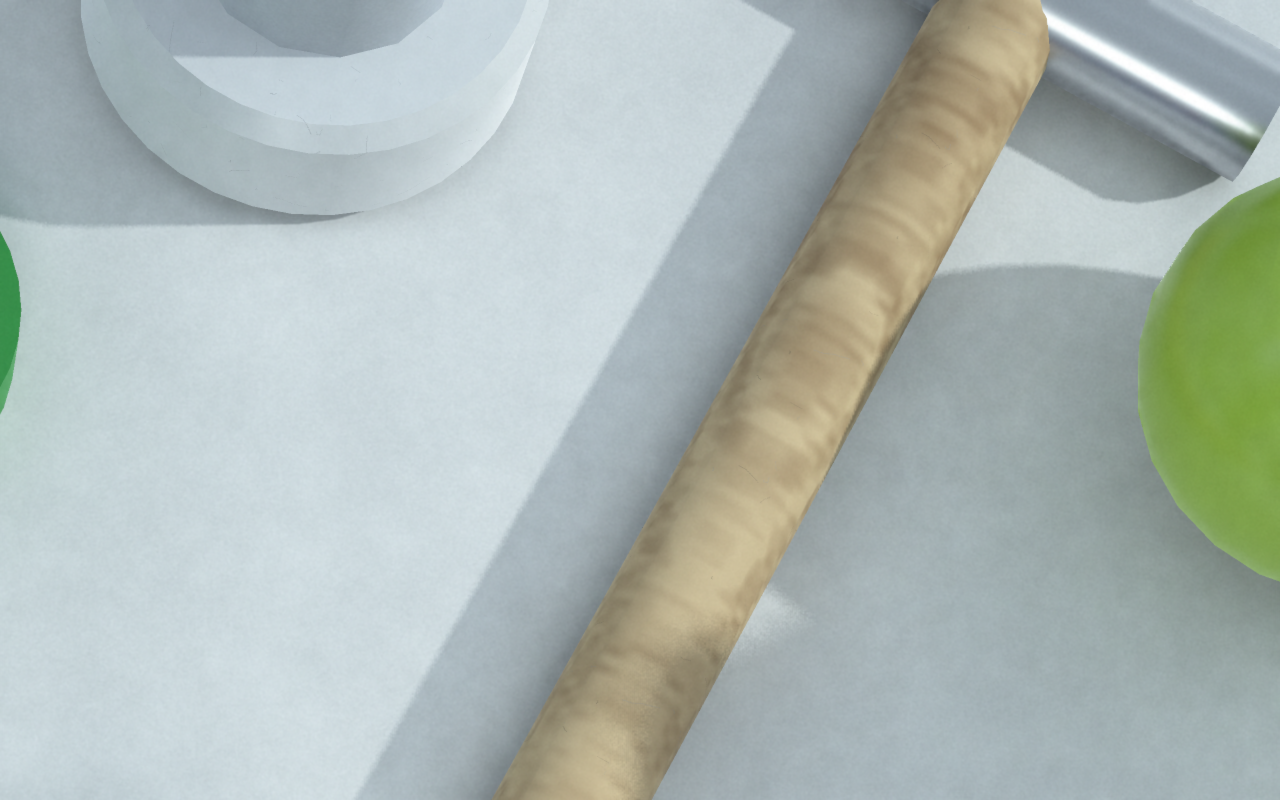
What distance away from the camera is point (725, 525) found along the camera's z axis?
33.24 inches

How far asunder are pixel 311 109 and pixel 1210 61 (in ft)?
0.578

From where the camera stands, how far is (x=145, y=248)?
872 millimetres

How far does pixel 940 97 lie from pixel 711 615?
0.378 ft

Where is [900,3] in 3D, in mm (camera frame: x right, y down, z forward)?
(51, -78, 920)

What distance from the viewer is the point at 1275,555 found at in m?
0.849

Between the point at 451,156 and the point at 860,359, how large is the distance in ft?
0.280

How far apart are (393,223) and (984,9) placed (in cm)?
12.0

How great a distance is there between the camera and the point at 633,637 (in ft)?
2.736

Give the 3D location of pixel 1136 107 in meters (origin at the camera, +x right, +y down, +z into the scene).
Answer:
(0.096, -0.056, 0.903)

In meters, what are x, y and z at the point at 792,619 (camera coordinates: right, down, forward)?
(0.028, 0.041, 0.868)

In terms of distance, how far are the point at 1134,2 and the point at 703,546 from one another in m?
0.144

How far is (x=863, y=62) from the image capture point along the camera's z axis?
35.98 inches

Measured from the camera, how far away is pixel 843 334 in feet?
2.831

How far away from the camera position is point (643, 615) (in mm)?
836

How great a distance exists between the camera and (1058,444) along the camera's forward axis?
2.923 ft

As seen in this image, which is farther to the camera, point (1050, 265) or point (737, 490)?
point (1050, 265)

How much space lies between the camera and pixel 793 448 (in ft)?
2.800

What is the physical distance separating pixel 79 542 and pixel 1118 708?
0.195m
